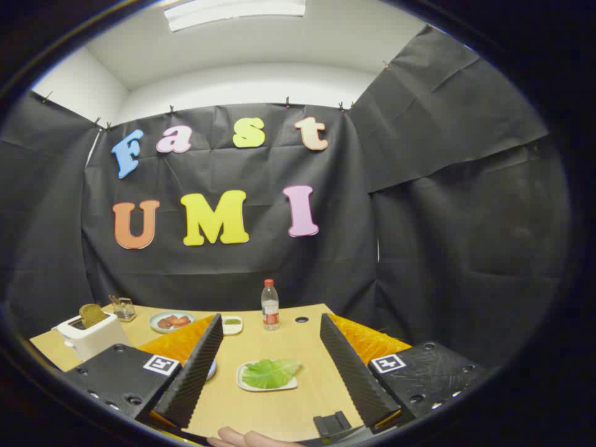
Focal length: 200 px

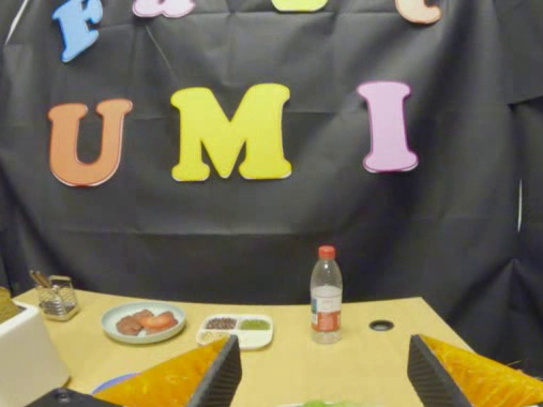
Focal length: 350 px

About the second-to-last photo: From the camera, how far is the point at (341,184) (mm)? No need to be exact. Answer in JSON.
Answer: {"value_mm": 1151}
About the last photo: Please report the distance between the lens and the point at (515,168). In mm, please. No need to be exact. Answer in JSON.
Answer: {"value_mm": 892}
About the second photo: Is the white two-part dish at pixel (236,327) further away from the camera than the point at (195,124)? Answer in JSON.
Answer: {"value": false}
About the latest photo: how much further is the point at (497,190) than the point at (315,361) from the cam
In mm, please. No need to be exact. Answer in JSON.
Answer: {"value_mm": 341}
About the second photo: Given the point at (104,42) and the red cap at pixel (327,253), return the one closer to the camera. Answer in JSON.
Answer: {"value": "red cap at pixel (327,253)"}
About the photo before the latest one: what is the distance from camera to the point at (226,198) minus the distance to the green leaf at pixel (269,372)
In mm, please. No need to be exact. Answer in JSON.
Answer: {"value_mm": 688}
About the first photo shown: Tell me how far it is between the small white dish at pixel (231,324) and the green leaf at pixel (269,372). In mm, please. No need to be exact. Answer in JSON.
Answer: {"value_mm": 381}
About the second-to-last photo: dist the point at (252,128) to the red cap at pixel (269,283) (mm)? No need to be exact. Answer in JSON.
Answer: {"value_mm": 1031}
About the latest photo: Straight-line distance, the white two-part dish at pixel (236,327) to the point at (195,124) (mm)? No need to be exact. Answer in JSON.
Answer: {"value_mm": 663}
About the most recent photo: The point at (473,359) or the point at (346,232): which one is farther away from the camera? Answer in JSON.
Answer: {"value": "point at (346,232)"}
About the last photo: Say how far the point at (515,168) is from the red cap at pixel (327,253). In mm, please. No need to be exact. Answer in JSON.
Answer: {"value_mm": 751}
